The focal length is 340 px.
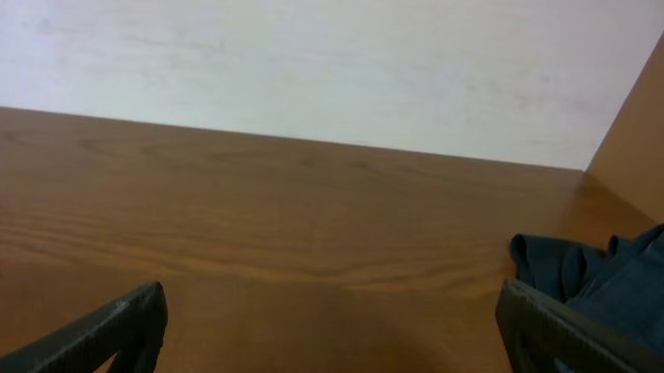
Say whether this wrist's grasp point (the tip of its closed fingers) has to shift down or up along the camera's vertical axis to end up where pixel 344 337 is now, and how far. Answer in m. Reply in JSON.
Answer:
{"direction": "down", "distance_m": 0.091}

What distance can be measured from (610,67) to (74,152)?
33.75 inches

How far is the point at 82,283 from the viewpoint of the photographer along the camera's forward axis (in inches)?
11.43

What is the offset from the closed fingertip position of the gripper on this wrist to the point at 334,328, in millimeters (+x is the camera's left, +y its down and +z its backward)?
(-5, 87, -188)

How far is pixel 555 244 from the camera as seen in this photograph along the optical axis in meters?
0.375

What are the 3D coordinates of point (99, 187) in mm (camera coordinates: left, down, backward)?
(285, 2, -414)

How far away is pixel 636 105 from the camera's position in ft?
1.867

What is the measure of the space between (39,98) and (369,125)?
58.1 cm

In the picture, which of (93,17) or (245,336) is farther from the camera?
(93,17)

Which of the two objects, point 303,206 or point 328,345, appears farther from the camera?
point 303,206

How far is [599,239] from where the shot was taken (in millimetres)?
447

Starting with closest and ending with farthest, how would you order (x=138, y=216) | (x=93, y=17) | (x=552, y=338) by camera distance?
(x=552, y=338), (x=138, y=216), (x=93, y=17)

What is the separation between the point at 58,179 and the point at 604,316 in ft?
1.960

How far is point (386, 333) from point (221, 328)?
137mm

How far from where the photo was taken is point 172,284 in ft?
0.987

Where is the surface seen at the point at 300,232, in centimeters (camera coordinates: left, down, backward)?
(3.3, 5.5, -38.6)

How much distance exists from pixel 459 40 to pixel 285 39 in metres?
0.279

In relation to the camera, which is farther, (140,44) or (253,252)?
(140,44)

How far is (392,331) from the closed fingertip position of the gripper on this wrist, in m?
0.220

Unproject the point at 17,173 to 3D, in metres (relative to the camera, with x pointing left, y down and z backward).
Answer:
(0.390, -0.014, -0.417)

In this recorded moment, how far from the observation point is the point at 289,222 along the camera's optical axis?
0.401 meters

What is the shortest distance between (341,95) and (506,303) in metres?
0.527

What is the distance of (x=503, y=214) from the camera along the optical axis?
18.60 inches

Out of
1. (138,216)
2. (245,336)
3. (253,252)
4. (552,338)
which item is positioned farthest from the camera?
(138,216)

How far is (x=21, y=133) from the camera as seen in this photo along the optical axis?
0.509 metres

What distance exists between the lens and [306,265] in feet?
1.120

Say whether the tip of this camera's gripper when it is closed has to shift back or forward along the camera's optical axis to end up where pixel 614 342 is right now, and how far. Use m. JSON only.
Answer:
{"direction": "back", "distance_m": 0.032}
